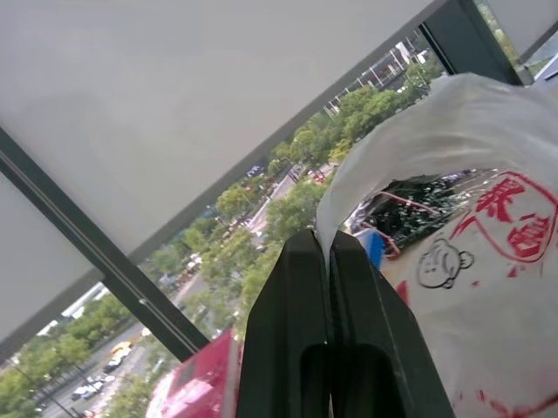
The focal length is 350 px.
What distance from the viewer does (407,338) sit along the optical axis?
0.06 meters

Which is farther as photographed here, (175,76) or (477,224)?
(175,76)

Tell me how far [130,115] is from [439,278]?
2.173 feet

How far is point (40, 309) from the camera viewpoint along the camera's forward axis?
2.066 feet

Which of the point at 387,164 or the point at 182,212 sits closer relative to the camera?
the point at 387,164

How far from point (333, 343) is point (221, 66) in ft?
2.39

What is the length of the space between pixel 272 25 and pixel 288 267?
77.7 centimetres

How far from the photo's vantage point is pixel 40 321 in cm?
63.6

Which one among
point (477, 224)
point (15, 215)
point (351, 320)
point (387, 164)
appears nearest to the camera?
point (351, 320)

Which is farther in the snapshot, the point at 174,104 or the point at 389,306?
the point at 174,104

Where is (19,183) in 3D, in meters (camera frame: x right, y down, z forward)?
(-0.459, -0.054, 0.603)

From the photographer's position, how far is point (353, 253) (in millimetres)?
79

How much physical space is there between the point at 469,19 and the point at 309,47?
0.55 metres

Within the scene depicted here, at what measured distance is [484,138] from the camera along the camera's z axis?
102 mm

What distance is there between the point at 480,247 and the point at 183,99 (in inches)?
26.10

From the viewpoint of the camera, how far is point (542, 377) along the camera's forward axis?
133 mm

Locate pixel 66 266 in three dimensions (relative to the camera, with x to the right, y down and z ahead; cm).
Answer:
(-40.0, 9.7, 64.4)

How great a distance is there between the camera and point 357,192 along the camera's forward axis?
0.289 feet

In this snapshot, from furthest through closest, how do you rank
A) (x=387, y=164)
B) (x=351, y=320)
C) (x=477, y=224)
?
(x=477, y=224), (x=387, y=164), (x=351, y=320)

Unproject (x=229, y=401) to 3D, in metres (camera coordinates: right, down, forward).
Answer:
(-0.053, 0.195, 0.359)

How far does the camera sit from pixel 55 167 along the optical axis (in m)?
0.62

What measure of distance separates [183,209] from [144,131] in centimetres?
17.1

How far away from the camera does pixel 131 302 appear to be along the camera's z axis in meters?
0.69
